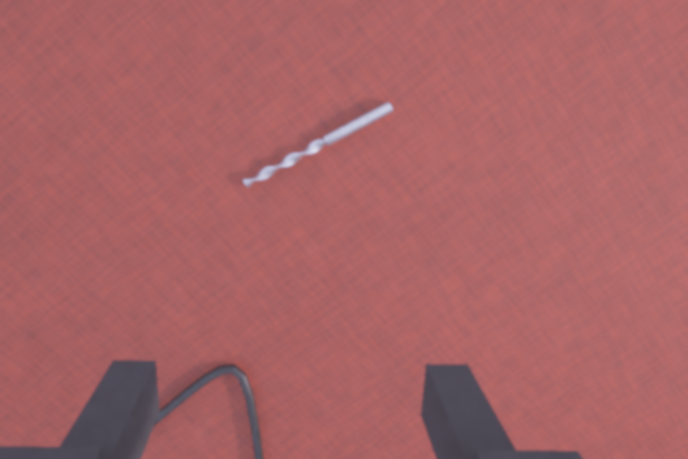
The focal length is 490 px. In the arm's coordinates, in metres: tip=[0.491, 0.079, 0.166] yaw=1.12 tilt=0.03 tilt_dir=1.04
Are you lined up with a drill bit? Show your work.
Drill bit: pixel (326, 141)
Where the gripper would land: (288, 283)
Offset right in the image ~ 0.014 m
Offset up in the image ~ 0.062 m
Image right, in the arm's axes = (cos(yaw), sin(yaw)) = (cos(1.12), sin(1.12)) = (0.436, 0.900)
Image up, in the arm's axes = (-sin(yaw), cos(yaw)) = (-0.900, 0.436)
Move = offset right * image right + offset up * image up = 0.014 * (0.436, 0.900) + 0.062 * (-0.900, 0.436) = (-0.050, 0.040) m
New position = tip + move = (0.491, 0.079) + (-0.050, 0.040) = (0.441, 0.119) m
Distance to move = sqrt((-0.050)**2 + 0.040**2) = 0.064 m
Lined up (within 0.02 m)? 0.064 >= 0.02, so no
